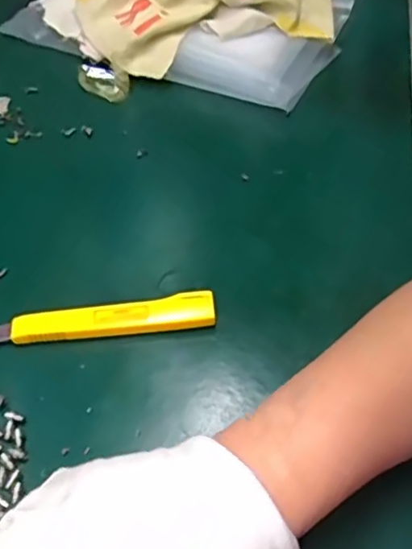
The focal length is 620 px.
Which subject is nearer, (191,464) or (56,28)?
(191,464)

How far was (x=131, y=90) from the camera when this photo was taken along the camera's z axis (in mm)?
505

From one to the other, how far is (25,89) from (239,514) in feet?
1.318

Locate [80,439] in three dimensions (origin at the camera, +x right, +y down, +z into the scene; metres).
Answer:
(-0.064, 0.086, 0.324)

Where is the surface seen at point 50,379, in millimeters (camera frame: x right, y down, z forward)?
(-83, 58, 346)

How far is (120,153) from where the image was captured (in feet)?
1.550

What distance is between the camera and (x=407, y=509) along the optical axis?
0.955 feet

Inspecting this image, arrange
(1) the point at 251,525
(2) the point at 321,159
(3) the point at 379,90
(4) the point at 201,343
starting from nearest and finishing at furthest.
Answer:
(1) the point at 251,525 < (4) the point at 201,343 < (2) the point at 321,159 < (3) the point at 379,90

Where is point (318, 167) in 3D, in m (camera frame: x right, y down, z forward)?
(0.085, -0.079, 0.454)

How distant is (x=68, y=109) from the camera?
495mm

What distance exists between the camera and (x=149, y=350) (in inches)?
13.94

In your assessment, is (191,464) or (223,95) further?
(223,95)

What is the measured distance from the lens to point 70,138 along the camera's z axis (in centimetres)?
47.9

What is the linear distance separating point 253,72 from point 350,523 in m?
0.352

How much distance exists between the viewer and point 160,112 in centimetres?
49.4

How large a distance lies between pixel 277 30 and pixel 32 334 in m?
0.329

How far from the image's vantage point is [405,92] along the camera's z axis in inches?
21.18

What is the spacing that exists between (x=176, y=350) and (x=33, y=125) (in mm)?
232

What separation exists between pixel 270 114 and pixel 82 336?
0.776ft

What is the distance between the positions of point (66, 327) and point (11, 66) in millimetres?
269

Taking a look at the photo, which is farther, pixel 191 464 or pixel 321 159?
pixel 321 159

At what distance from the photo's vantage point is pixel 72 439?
32.4cm

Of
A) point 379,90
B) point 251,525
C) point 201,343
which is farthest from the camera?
point 379,90
